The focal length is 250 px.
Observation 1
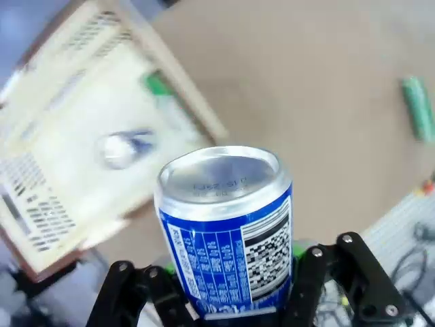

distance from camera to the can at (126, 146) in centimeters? 44.3 cm
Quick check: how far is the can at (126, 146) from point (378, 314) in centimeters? 45.3 cm
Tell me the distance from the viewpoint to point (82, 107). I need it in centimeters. 42.7 cm
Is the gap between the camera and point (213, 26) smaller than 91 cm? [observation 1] Yes
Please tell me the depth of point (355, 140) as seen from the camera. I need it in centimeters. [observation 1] 43.4 cm
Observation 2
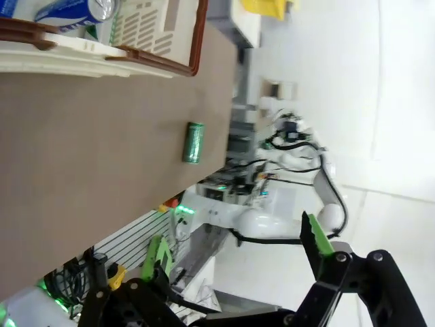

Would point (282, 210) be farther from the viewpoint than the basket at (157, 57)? Yes
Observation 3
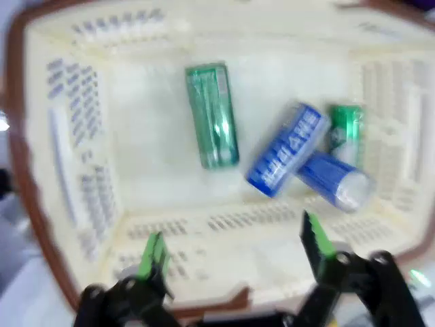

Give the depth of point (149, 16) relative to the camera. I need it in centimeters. 16.1 cm
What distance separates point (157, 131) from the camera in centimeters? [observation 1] 43.6 cm
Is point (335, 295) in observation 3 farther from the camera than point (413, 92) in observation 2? No
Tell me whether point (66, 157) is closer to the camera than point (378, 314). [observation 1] No
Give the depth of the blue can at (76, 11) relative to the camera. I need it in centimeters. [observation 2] 20.8 cm
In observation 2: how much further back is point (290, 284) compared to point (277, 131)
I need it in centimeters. 255.8 cm
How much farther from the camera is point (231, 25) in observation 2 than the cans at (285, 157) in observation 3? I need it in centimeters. 76.7 cm
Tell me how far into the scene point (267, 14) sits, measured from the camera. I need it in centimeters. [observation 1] 38.4 cm
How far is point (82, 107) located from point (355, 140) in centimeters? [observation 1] 54.3 cm
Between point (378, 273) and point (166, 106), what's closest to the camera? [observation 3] Point (378, 273)
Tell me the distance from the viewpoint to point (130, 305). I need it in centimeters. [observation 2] 8.7 cm
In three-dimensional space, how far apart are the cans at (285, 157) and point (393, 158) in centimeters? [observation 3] 14.9 cm
